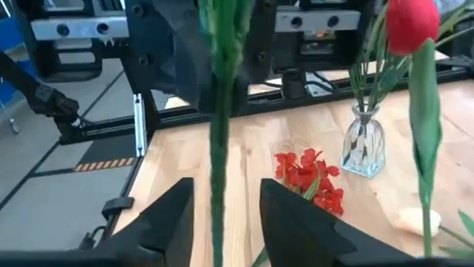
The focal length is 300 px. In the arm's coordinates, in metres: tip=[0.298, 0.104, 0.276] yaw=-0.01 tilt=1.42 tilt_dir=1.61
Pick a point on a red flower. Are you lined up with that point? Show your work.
Red flower: pixel (411, 11)
Where the gripper would land if lowered vertically: (230, 188)
Error right in the picture ≈ 0.121 m
Error up in the picture ≈ 0.103 m
Picture right, in the arm's axes = (cos(yaw), sin(yaw)) = (cos(-0.01), sin(-0.01)) = (1.000, -0.010)
Picture up, in the arm's axes = (-sin(yaw), cos(yaw)) = (0.010, 1.000)
Move = error right × picture right + error up × picture up = 0.121 × (1.000, -0.010) + 0.103 × (0.010, 1.000) = (0.122, 0.102) m
Target = tip + move = (0.298, 0.104) + (0.122, 0.102) = (0.420, 0.206) m
Distance to move = √(0.122² + 0.102²) = 0.159 m
Lined up (within 0.02 m)? 0.159 ≥ 0.02, so no
